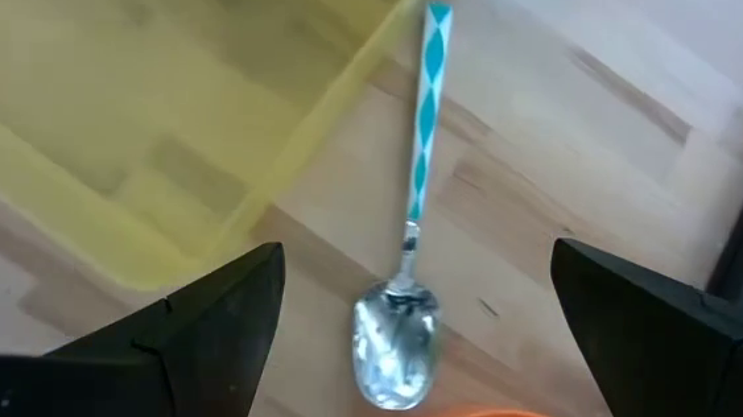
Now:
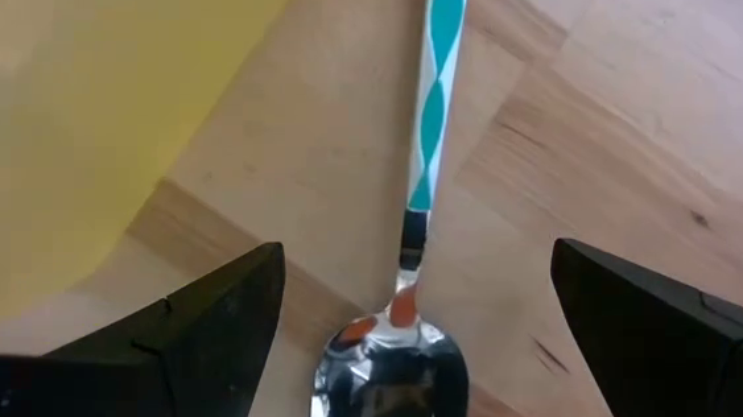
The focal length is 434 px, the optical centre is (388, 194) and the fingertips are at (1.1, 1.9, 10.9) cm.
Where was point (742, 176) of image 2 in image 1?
[588, 208]
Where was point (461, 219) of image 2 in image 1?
[434, 227]
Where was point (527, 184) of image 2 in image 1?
[470, 208]
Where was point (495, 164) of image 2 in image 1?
[452, 197]
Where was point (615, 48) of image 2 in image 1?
[518, 137]
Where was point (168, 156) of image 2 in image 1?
[271, 189]
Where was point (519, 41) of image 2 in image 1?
[465, 133]
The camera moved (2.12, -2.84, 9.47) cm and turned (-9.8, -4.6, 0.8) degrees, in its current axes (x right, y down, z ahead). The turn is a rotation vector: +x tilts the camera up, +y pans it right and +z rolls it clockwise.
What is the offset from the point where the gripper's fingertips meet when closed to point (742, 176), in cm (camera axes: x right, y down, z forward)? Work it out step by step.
In image 1: (588, 208)
Lens distortion: small
Corrected for the turn = (588, 208) rotated by (9.8, 4.6, -0.8) degrees = (634, 129)
Disparity in x = 634 − 742 = -108 px
Pixels from centre = 634 − 388 = 246 px
Depth = (focal length × move right − pixels from centre × move ahead) / disparity = (434 × 2.12 − 246 × 9.47) / (-108) = (920.08 − 2329.62) / (-108) = -1409.54 / (-108) = 13.1 cm
Right of the camera ≈ 10.9 cm
Down from the camera ≈ -0.6 cm
From the fingertips = (right, down, depth) − fingertips = (10.9, -0.6, 13.1) − (1.1, 1.9, 10.9) = (9.8, -2.5, 2.2) cm
Between the fingers? no
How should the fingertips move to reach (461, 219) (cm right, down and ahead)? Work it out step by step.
In image 1: (434, 227)
Lens distortion: small
Corrected for the turn = (434, 227) rotated by (9.8, 4.6, -0.8) degrees = (470, 152)
Disparity in y = 152 − 219 = -67 px
Pixels from centre = 152 − 194 = -42 px
Depth = (focal length × move down − pixels from centre × move ahead) / disparity = (434 × (-2.84) − (-42) × 9.47) / (-67) = (-1232.56 − (-397.74)) / (-67) = -834.82 / (-67) = 12.5 cm
Right of the camera = (x − centre x) × depth / focal length = (461 − 388) × 12.5 / 434 = 2.1 cm
Down from the camera = (y − centre y) × depth / focal length = (219 − 194) × 12.5 / 434 = 0.7 cm
From the fingertips = (right, down, depth) − fingertips = (2.1, 0.7, 12.5) − (1.1, 1.9, 10.9) = (1.0, -1.2, 1.6) cm
Between the fingers? no
